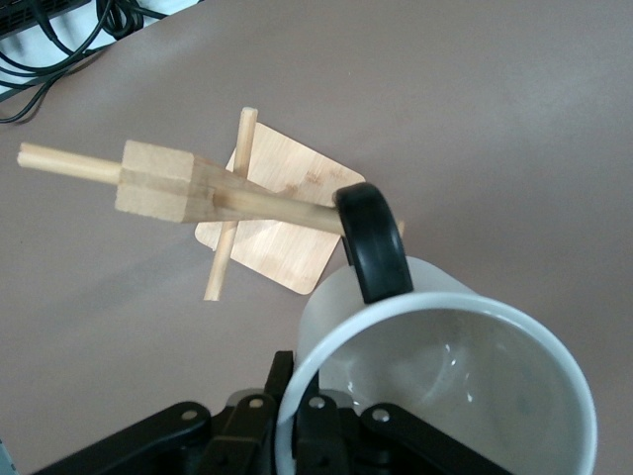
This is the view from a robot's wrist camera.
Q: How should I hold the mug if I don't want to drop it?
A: Grip it firmly by the handle
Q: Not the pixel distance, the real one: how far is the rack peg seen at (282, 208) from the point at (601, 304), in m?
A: 0.481
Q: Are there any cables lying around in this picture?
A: Yes, some black cables are bunched in the top left corner.
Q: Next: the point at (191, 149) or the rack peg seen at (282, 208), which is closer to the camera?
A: rack peg seen at (282, 208)
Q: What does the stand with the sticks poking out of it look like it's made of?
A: Light-coloured wood
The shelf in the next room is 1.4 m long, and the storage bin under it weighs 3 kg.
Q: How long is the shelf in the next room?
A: 1.4 m
